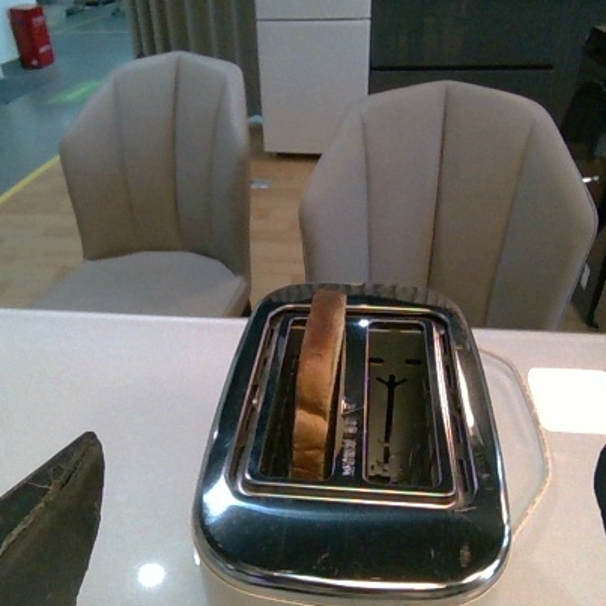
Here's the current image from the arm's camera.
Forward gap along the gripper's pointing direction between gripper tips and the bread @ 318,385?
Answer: 184mm
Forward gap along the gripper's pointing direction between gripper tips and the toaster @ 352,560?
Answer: 93mm
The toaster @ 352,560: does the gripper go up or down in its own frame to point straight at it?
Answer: down
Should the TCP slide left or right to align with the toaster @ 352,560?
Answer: right
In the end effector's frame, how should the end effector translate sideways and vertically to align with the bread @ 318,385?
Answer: 1mm to the right, 118mm down
